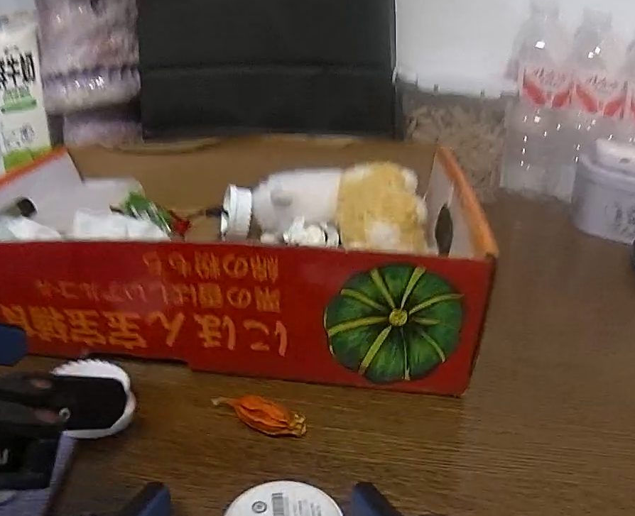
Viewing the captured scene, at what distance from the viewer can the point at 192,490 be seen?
0.582ft

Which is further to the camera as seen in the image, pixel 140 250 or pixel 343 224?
pixel 343 224

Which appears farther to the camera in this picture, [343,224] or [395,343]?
[343,224]

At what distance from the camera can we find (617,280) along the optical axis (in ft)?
1.205

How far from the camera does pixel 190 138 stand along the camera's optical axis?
1.712 feet

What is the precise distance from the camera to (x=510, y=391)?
239 millimetres

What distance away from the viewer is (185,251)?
0.213m

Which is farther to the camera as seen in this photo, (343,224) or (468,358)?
(343,224)

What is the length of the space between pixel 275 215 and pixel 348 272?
169mm

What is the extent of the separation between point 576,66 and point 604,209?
15.8cm

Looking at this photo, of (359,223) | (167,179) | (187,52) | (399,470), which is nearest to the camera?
(399,470)

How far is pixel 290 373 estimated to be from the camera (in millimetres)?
237

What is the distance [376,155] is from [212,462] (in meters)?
0.283

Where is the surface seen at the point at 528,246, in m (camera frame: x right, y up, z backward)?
(0.173, 0.015, -0.411)

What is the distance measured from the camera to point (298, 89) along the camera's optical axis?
48.6 centimetres

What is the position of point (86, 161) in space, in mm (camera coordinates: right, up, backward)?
(-203, 94, -441)

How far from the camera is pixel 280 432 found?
8.02 inches

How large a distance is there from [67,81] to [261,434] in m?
0.468

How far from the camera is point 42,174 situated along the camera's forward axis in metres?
0.396

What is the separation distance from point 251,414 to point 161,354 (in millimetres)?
61

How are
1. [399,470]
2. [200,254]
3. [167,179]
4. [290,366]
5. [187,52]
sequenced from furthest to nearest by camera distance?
[187,52], [167,179], [290,366], [200,254], [399,470]

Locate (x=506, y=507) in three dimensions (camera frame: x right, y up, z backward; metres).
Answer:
(0.073, -0.090, -0.174)

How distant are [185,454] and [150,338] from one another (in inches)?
2.54
